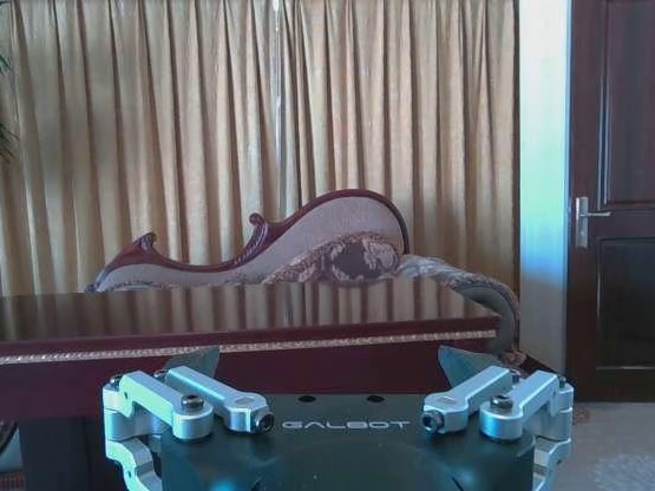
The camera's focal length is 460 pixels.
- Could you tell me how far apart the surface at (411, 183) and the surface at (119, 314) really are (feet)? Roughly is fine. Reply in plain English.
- Straight-line distance, the surface at (411, 183) to the surface at (119, 314): 8 ft.
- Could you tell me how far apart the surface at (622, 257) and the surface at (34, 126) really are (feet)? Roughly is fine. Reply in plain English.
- Straight-line distance, the surface at (622, 257) to the surface at (34, 126): 11 ft.
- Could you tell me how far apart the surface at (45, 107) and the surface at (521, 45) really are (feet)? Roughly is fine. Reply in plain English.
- Straight-line distance, the surface at (45, 107) to the surface at (521, 45): 9 ft.
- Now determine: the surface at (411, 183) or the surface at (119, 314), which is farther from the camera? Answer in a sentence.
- Out of the surface at (411, 183) and the surface at (119, 314), the one further from the camera is the surface at (411, 183).
